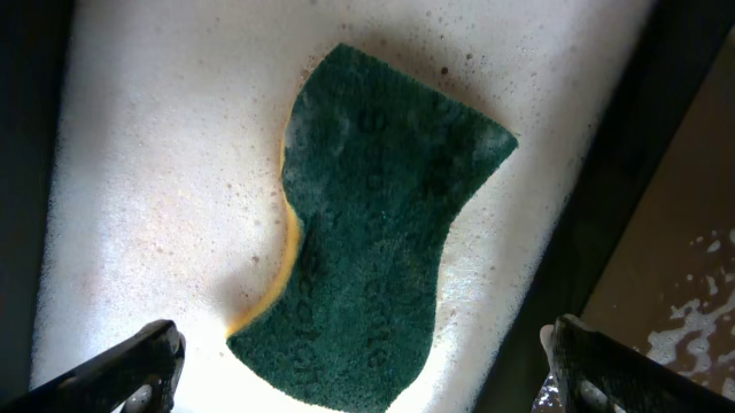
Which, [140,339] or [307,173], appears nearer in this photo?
[140,339]

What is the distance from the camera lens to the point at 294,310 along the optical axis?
0.125 m

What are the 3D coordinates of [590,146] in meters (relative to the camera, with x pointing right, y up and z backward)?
(0.080, 0.022, -0.134)

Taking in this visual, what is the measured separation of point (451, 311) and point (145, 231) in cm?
11.9

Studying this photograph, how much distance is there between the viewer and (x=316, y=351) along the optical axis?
128mm

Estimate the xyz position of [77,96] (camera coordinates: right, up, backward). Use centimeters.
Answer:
(-9.5, 3.6, -12.1)

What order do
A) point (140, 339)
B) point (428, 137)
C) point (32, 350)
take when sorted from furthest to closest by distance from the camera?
1. point (32, 350)
2. point (428, 137)
3. point (140, 339)

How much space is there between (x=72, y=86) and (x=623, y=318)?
0.238 m

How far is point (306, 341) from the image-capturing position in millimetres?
127

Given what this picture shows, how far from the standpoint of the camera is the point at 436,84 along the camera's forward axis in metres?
0.126

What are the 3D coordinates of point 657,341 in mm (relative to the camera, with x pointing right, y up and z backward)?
(137, -63, -174)

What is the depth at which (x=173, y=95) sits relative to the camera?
0.123 m

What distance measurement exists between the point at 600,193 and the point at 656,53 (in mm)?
50

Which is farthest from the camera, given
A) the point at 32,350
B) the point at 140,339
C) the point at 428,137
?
the point at 32,350

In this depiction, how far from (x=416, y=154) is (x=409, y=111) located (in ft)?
0.042

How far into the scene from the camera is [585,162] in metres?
0.135

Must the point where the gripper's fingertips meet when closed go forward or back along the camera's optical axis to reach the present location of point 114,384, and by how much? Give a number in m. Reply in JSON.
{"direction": "back", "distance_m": 0.025}

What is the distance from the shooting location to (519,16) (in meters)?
0.121

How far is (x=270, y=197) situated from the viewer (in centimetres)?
13.2

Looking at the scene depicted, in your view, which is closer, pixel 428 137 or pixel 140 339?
pixel 140 339

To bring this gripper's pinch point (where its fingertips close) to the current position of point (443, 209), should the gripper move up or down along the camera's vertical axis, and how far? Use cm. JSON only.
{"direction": "up", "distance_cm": 3.3}

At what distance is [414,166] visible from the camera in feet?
0.377

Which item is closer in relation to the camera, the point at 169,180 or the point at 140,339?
the point at 140,339

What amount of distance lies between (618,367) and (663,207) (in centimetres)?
12.1

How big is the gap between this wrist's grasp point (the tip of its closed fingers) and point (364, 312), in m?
0.032

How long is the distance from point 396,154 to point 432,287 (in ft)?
0.159

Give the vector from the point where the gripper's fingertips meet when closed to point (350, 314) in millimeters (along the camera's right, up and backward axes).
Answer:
(-5, -3, -32)
